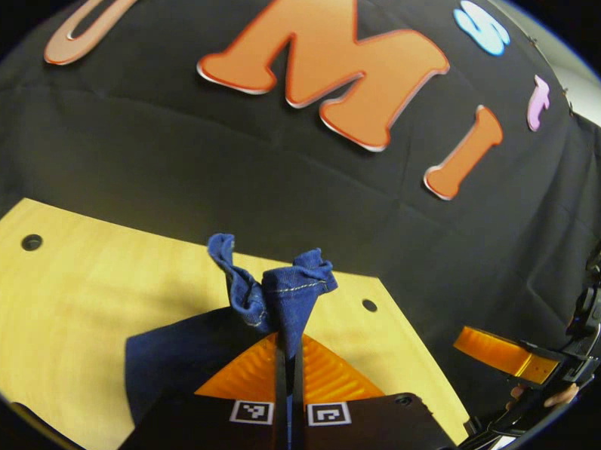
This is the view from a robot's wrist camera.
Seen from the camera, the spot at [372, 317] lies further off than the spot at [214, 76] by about 0.192 metres.
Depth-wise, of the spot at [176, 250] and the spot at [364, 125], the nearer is the spot at [364, 125].
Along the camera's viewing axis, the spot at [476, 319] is 0.626 metres out.
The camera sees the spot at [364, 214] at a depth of 0.503 metres.
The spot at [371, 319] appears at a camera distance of 0.474 metres.
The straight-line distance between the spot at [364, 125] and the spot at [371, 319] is 0.436 metres.
